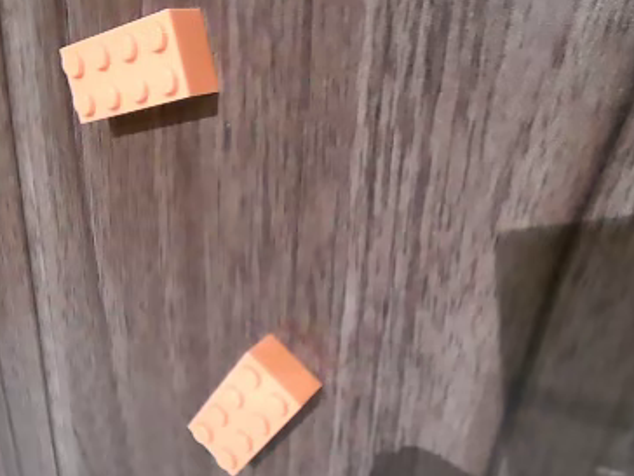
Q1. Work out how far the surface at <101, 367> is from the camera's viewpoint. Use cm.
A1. 17.3 cm

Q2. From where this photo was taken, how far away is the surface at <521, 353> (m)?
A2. 0.112 m

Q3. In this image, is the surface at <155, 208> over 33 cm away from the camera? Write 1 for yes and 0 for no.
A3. 0

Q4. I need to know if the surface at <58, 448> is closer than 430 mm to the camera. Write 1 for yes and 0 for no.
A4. 1

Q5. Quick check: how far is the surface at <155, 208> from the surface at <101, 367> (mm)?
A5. 59 mm

